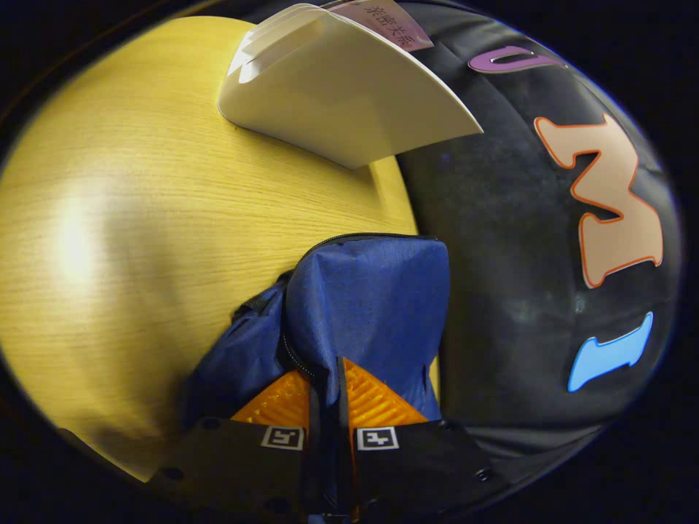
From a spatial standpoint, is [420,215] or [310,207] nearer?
[310,207]

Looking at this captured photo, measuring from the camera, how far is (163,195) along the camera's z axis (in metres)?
0.119

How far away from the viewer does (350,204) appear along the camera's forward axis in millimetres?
316

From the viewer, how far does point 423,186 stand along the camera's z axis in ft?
1.662

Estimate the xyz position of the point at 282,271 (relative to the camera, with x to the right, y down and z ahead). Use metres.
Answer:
(-0.059, 0.010, 0.199)

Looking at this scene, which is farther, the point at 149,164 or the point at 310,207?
the point at 310,207

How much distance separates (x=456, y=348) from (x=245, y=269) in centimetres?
50.6

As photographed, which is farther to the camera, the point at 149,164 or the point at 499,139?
the point at 499,139

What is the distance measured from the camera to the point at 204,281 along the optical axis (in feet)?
0.457

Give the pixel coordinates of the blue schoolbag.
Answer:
(369,305)

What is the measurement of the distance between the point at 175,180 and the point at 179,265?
74mm

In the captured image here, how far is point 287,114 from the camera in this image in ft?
0.605

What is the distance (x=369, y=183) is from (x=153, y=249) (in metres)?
0.344

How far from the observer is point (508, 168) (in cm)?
36.1

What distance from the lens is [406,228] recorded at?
0.476m

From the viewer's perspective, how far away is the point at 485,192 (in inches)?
16.05

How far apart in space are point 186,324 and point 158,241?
66 millimetres

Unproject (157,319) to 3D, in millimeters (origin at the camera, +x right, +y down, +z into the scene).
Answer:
(-120, 41, 105)
